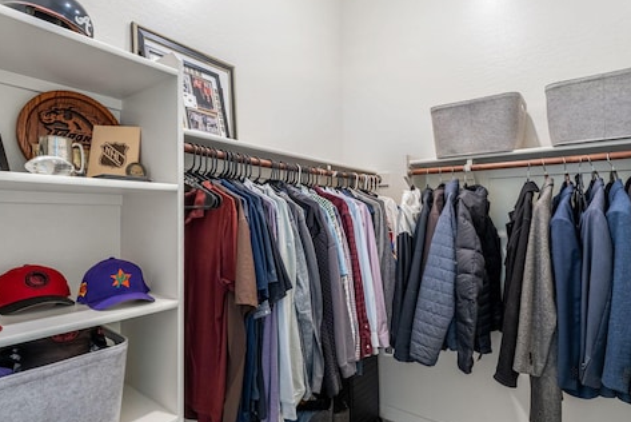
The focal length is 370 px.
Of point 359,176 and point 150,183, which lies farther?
point 359,176

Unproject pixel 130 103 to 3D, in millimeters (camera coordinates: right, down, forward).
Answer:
(-651, -375, 1304)

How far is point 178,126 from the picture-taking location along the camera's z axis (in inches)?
44.6

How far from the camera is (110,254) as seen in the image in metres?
1.30

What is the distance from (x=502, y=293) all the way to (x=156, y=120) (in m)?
1.73

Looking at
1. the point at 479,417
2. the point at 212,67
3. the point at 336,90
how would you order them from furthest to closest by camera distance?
the point at 336,90 > the point at 479,417 > the point at 212,67

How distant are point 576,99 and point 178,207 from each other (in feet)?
5.53

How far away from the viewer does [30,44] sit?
3.11ft

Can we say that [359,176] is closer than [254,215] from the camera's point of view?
No

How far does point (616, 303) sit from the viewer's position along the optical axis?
1.32 meters

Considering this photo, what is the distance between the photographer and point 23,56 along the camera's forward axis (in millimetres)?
1005

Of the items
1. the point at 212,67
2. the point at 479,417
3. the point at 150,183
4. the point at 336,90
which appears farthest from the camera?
the point at 336,90

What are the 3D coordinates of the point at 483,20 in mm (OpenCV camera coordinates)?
(960, -1083, 2153)

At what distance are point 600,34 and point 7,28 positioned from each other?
2.36 m

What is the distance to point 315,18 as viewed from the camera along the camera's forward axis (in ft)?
8.01

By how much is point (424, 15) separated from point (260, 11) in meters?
1.04

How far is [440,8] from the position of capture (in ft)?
7.54

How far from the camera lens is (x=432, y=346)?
64.5 inches

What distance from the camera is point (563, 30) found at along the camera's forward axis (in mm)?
1927

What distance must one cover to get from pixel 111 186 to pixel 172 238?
237 mm

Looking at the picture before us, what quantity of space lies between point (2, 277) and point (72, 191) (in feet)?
0.99

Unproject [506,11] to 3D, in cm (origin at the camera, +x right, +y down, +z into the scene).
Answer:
(105, -110, 208)

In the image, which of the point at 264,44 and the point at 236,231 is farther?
the point at 264,44
